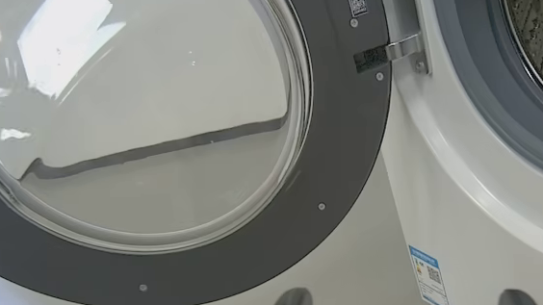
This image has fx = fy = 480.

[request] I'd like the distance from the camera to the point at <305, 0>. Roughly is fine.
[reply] 49 centimeters
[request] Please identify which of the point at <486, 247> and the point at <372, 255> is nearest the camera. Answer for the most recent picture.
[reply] the point at <486, 247>
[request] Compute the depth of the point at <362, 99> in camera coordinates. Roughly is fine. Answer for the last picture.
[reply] 53 centimeters
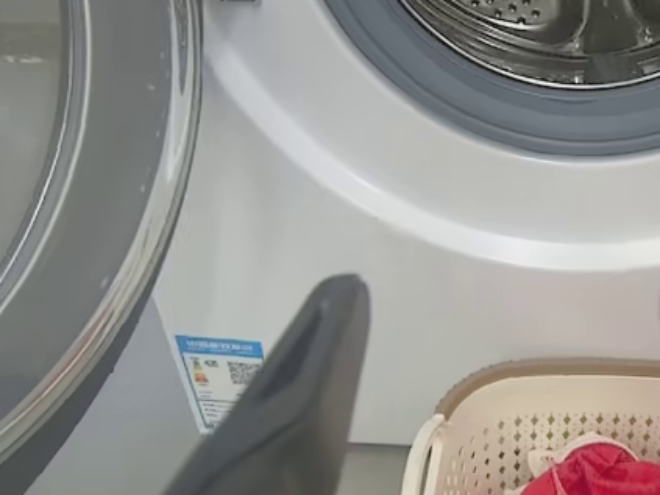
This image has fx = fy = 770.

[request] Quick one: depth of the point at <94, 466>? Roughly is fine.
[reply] 74 centimeters
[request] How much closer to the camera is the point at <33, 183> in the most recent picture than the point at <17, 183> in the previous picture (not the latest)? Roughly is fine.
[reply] 6 centimeters
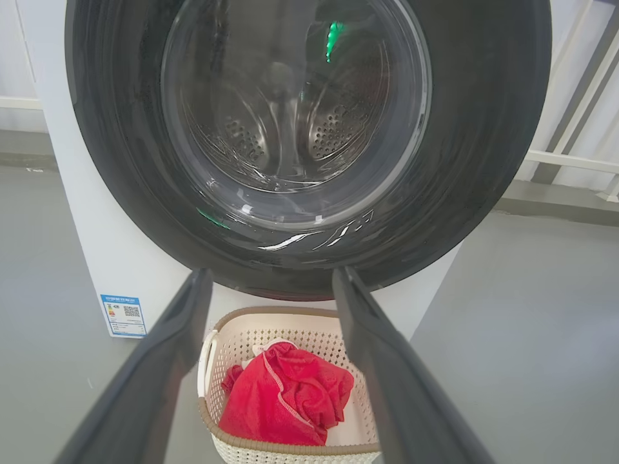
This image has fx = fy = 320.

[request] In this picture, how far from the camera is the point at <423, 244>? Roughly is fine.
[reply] 43 centimeters
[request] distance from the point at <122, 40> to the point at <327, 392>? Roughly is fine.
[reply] 51 centimeters
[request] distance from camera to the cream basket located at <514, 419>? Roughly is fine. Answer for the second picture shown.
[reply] 57 centimeters
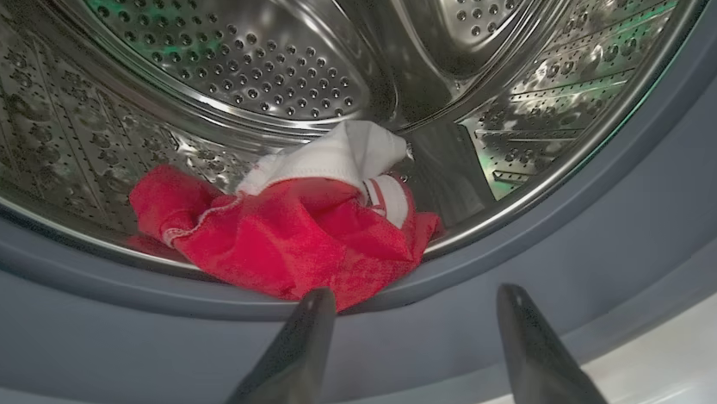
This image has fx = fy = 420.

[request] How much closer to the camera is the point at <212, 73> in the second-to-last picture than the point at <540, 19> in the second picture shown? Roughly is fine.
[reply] 42 centimeters
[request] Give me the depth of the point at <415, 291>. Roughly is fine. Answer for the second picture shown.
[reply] 55 centimeters
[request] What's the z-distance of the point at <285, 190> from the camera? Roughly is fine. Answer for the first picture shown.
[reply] 53 centimeters
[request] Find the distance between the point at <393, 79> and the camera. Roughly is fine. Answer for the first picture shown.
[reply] 57 centimeters
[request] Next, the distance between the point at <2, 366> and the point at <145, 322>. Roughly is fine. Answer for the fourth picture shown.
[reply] 6 centimeters
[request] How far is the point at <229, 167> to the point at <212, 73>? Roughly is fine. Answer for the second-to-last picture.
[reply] 12 centimeters
